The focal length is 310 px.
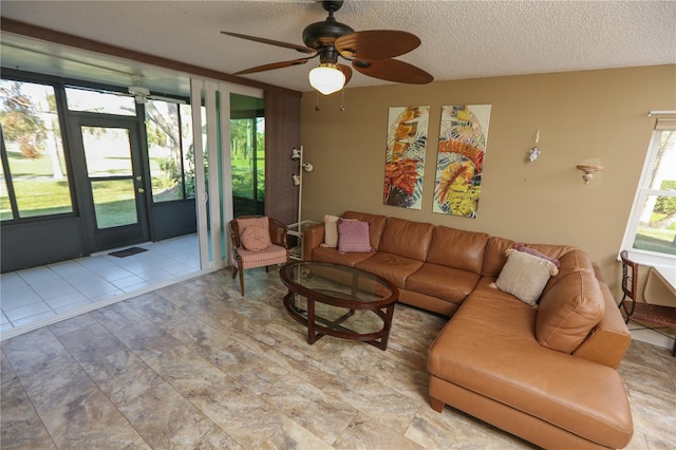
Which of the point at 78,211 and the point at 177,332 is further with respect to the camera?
the point at 78,211

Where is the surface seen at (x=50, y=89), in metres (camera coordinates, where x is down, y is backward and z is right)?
(-1.71, -3.87, -3.63)

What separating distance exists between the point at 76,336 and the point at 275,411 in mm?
1977

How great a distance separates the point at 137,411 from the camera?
1.91m

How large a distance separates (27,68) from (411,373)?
5216mm

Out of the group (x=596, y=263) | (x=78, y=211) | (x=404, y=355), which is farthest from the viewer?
(x=78, y=211)

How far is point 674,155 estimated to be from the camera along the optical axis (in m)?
2.74

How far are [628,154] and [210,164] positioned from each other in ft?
14.4

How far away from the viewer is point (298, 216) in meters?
4.95

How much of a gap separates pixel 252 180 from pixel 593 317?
13.0 feet

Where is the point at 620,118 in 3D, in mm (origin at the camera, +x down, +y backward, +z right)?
(-957, -2766, 2547)

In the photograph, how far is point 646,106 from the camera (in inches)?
105

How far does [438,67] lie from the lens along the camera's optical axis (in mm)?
2963

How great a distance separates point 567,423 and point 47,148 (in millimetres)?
5839

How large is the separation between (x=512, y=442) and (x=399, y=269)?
5.64 ft

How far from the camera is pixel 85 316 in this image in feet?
9.68

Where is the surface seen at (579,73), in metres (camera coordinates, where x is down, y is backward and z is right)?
(-1.41, -2.86, 2.25)

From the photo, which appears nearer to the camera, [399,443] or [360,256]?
[399,443]

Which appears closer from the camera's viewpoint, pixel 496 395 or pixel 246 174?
pixel 496 395

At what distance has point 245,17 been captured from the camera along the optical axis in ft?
6.72

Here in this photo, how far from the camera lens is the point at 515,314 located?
7.89 feet

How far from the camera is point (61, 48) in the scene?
100 inches

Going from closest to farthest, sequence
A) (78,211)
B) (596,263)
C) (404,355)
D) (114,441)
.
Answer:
(114,441)
(404,355)
(596,263)
(78,211)
